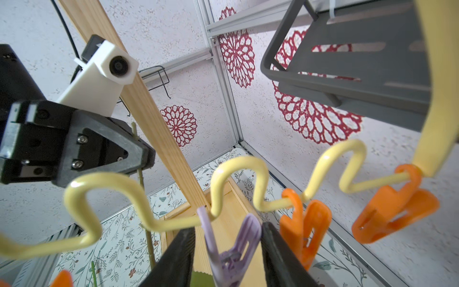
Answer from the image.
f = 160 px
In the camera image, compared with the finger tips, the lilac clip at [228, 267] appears lower.
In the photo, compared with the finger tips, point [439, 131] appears higher.
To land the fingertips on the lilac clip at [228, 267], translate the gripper 0.0 cm to the right, 1.1 cm down and 1.2 cm back.
